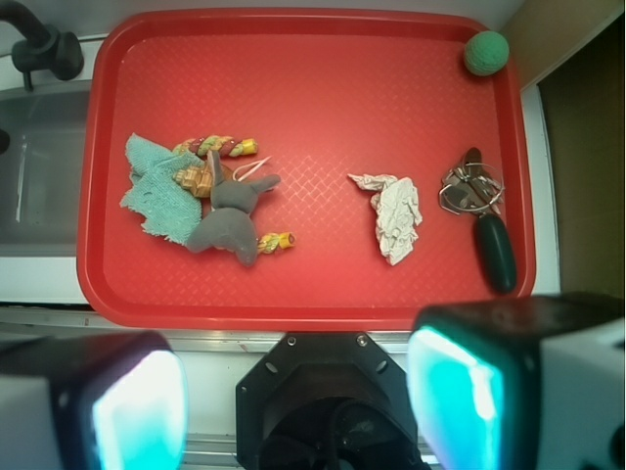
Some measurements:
[request] Please tell me the depth of the white paper as seen from the camera. In m, please. Answer in JSON.
[reply] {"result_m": 0.262}
[request] Compute the norm of the vector from the spot at (257, 373) to the spot at (545, 257). In m, please. Answer in JSON.
[reply] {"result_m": 0.290}
[request] Need depth of the spot at (263, 188) from the camera. In m, please. Answer in JSON.
[reply] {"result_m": 0.264}
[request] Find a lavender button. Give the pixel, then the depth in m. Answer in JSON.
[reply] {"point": null, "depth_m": null}
